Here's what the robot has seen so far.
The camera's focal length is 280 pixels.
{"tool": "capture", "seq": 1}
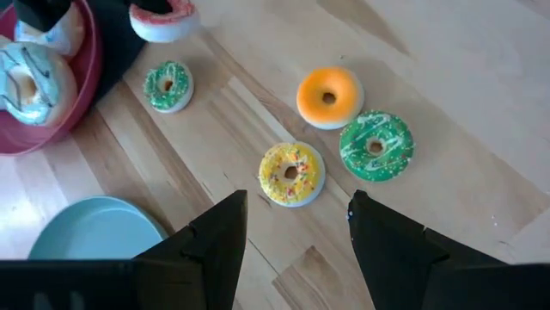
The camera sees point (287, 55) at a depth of 23.8 cm.
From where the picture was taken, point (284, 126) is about 22.9 cm away.
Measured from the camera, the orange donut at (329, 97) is 21.1 cm away.
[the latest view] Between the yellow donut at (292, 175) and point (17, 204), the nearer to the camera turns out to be the yellow donut at (292, 175).
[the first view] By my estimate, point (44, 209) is 30.4 cm from the camera.
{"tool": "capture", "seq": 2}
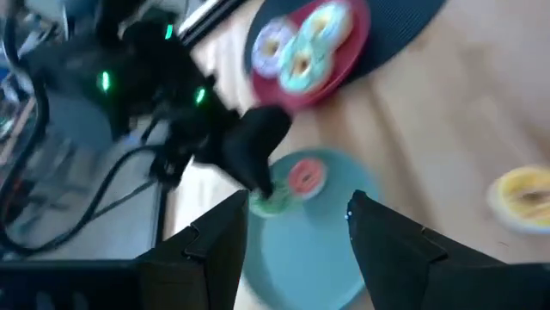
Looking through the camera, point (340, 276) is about 27.4 cm away.
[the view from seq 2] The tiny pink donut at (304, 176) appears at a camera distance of 33.1 cm.
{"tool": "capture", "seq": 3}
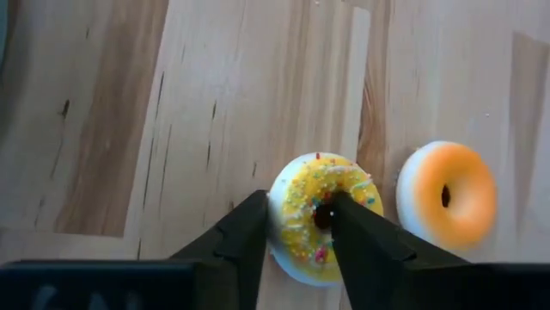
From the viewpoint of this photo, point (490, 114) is 14.7 cm away.
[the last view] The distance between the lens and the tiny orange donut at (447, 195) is 12.0 cm.
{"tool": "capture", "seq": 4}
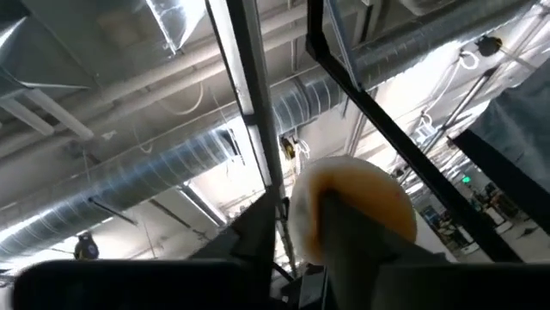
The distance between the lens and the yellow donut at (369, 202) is 10.6 cm.
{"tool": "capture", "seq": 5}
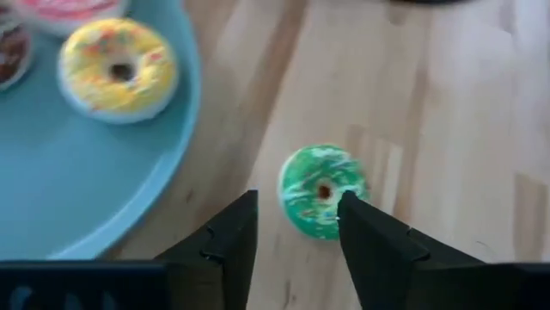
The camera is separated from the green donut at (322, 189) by 13.9 cm.
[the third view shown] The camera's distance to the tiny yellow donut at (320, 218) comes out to 9.5 cm.
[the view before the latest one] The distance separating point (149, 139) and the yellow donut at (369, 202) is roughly 294.2 cm.
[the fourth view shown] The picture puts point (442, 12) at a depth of 313.7 cm.
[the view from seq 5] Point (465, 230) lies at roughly 17.7 cm from the camera.
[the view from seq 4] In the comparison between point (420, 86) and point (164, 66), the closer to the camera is point (164, 66).
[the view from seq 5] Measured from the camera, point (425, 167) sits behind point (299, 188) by 4.7 cm.
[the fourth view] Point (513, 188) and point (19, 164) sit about 405.8 cm from each other.
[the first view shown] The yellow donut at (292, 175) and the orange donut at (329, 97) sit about 6.5 cm from each other.
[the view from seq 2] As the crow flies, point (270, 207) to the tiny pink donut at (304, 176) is 5.5 cm.
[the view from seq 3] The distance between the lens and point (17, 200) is 8.5 cm.
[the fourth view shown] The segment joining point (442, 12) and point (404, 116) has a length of 200.5 cm.
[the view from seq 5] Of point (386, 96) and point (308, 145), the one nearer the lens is point (308, 145).
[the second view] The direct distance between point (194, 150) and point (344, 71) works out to 21.1 cm.
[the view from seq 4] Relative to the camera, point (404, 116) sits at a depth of 487.6 cm.
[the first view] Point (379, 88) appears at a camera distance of 21.0 cm.
